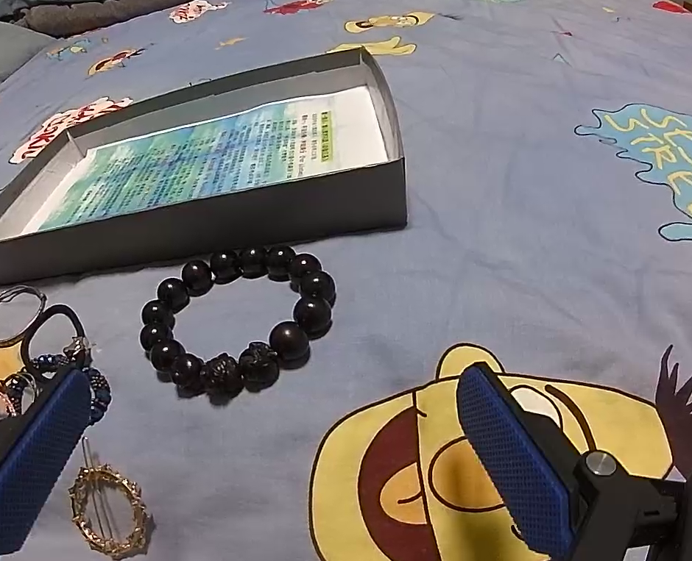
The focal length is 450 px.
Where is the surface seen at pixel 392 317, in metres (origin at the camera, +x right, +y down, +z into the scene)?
(0.018, 0.014, 0.173)

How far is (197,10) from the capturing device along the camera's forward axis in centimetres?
83.4

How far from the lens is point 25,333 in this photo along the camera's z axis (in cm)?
20.5

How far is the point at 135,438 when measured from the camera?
15.7 cm

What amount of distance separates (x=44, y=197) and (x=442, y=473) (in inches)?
14.50

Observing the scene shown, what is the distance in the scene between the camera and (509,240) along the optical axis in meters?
0.205

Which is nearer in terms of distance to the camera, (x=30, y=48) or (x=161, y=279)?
(x=161, y=279)

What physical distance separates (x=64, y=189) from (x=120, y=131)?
7.7 cm

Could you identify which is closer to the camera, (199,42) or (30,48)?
(199,42)

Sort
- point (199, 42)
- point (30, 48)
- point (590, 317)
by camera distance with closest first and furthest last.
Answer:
point (590, 317) → point (199, 42) → point (30, 48)

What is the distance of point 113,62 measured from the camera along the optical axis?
0.649 metres

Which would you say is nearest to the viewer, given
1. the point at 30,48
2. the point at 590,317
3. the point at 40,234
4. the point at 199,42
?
the point at 590,317

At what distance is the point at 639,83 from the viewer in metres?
0.310

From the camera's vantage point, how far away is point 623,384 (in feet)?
0.469

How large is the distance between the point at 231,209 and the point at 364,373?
0.103 metres

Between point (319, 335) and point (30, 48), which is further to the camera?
point (30, 48)

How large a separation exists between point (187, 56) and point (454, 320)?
593mm

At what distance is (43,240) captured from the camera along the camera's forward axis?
0.707 ft

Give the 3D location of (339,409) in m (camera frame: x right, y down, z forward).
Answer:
(-0.001, 0.044, 0.151)

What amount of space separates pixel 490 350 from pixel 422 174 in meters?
0.129

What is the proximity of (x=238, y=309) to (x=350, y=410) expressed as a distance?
0.071 m

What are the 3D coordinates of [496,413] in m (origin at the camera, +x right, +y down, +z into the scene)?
(0.034, 0.030, 0.095)

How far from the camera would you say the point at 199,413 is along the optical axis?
0.521 feet
